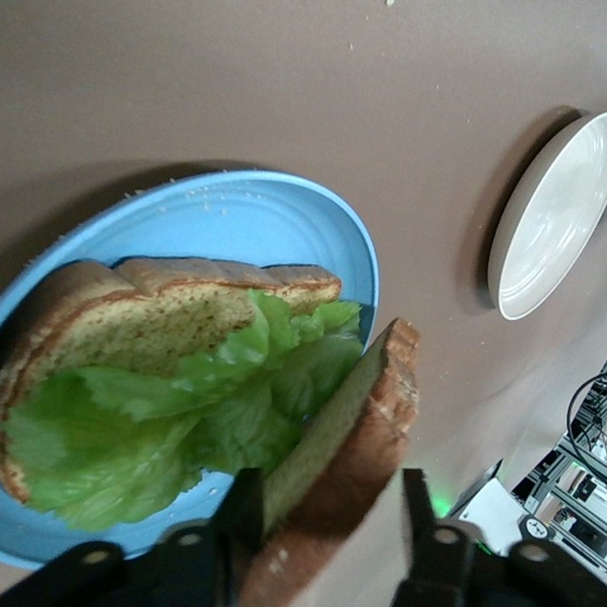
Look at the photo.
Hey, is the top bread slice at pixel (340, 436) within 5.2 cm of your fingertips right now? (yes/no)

yes

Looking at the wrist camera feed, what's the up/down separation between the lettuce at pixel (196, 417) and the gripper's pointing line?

1.7 cm up

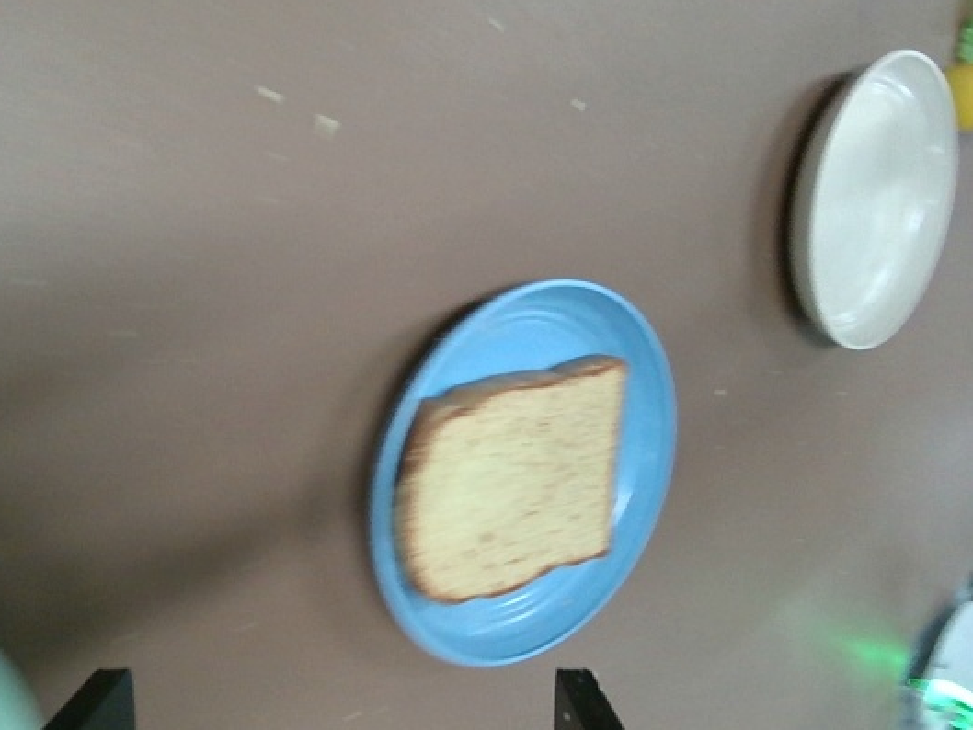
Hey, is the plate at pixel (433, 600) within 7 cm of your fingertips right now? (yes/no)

no

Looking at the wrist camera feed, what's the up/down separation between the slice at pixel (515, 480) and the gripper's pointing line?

1.6 cm up

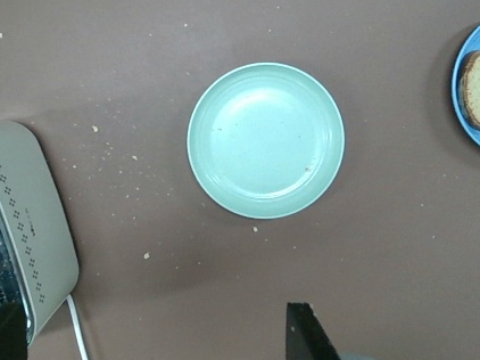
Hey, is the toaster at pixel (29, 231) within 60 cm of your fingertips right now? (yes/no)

yes

